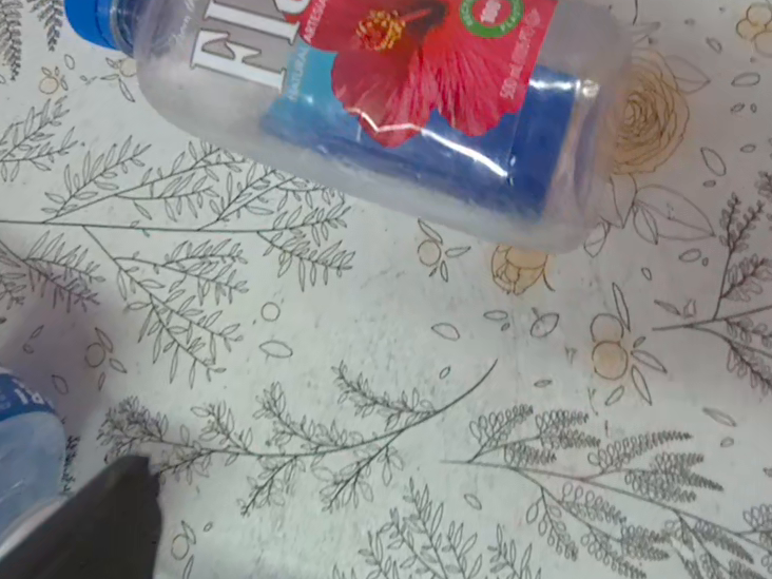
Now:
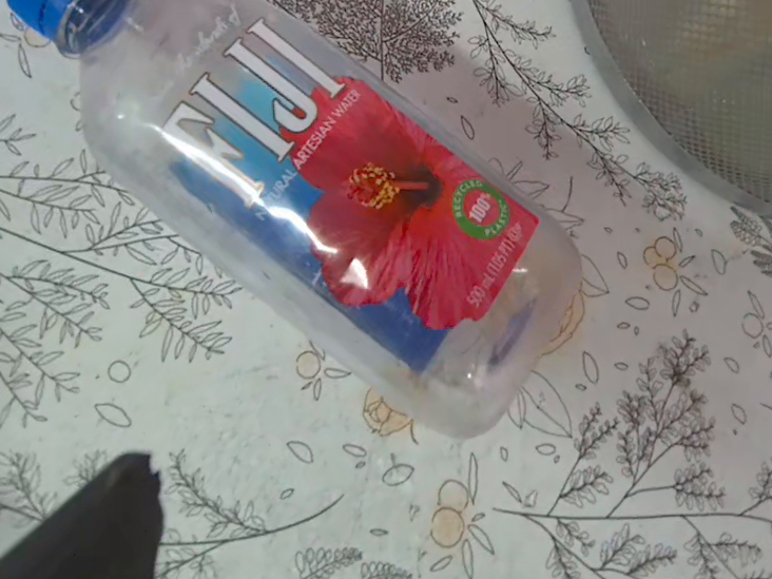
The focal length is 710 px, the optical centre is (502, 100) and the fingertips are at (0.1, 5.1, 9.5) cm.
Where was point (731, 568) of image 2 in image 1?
out of view
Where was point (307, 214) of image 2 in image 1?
[331, 80]
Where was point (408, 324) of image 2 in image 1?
[454, 141]
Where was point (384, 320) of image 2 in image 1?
[433, 147]
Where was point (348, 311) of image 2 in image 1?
[399, 153]
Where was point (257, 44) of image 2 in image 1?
out of view
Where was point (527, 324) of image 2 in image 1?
[597, 119]
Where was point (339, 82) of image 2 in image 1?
out of view
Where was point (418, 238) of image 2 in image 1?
[435, 58]
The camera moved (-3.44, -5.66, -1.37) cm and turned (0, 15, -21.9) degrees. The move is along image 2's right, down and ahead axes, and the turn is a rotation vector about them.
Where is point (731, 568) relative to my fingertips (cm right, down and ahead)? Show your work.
Same point in image 1: out of view, so can't triangulate
Depth by eye ≈ 23.7 cm
Right of the camera ≈ 7.7 cm
Down from the camera ≈ 14.6 cm
Offset = (right, down, depth) − fingertips = (7.7, 14.6, 23.7) − (0.1, 5.1, 9.5) = (7.6, 9.5, 14.2) cm
Is that point where the fingertips would close? no
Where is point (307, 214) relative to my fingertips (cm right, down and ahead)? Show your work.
Same point in image 1: (331, 80)
Lens distortion: small
Without the rotation = (331, 80) rotated by (0, -15, 21.9) degrees = (144, -28)
Shift in y = -28 − 214 = -242 px
Pixels from centre = -28 − 100 = -128 px
Depth = (focal length × move down − pixels from centre × move ahead) ÷ shift = (710 × (-5.66) − (-128) × (-1.37)) ÷ (-242) = (-4018.6 − 175.36) ÷ (-242) = -4193.96 ÷ (-242) = 17.3 cm
Right of the camera ≈ -4.8 cm
Down from the camera ≈ 2.6 cm
Offset = (right, down, depth) − fingertips = (-4.8, 2.6, 17.3) − (0.1, 5.1, 9.5) = (-4.9, -2.5, 7.8) cm
Is that point where the fingertips would close? no
